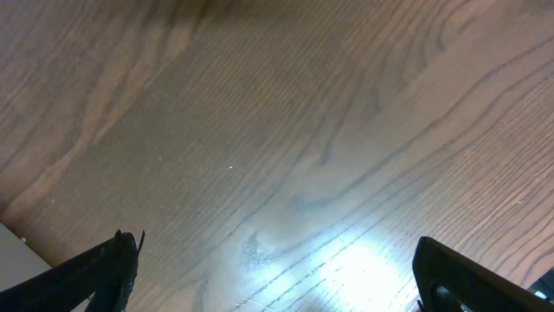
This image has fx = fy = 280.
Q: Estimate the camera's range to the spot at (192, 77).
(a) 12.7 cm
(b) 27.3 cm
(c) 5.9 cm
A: b
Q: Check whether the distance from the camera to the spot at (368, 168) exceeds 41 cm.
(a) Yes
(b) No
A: b
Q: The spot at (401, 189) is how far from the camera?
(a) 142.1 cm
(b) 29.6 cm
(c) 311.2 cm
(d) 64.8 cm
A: b
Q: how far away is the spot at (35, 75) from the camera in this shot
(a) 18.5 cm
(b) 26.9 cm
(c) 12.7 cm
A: b
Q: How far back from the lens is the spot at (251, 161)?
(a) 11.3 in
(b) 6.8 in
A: a
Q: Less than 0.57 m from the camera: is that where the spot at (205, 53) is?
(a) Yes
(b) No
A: a
